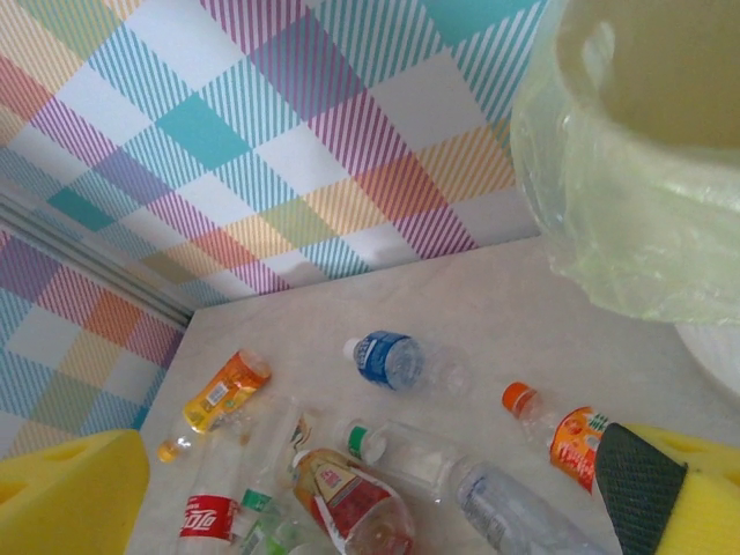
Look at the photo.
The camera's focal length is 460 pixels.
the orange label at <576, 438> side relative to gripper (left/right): right
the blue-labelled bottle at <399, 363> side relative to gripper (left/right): right
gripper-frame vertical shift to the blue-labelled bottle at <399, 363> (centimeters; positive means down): 23.6
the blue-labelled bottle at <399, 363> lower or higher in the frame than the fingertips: higher
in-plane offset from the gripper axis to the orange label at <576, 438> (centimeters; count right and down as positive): 16.0, 19.0
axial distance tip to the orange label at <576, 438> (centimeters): 18.9
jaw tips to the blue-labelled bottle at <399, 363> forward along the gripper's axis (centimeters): 34.5
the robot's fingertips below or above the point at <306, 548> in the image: above
